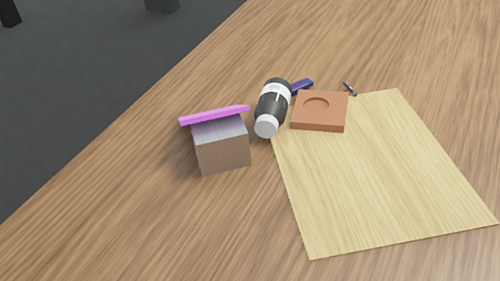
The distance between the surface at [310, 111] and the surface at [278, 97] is 2.2 inches.
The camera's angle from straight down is 50 degrees.
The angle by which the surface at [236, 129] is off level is 0 degrees.
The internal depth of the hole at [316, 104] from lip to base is 0.2 inches.
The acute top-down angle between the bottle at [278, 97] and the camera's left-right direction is 77 degrees.
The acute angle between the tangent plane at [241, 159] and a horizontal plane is 90 degrees.
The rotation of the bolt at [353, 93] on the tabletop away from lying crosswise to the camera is 72 degrees.
